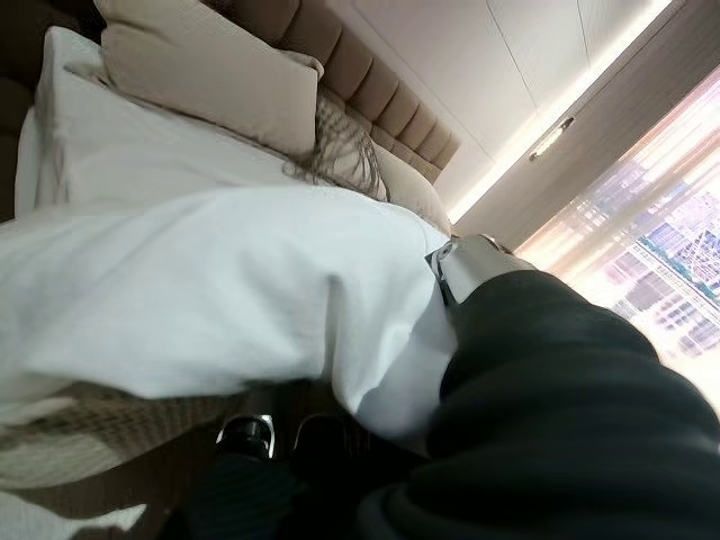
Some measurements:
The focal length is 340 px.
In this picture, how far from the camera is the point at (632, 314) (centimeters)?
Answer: About 255.1 cm.
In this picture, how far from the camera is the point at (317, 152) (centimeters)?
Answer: About 114.8 cm.
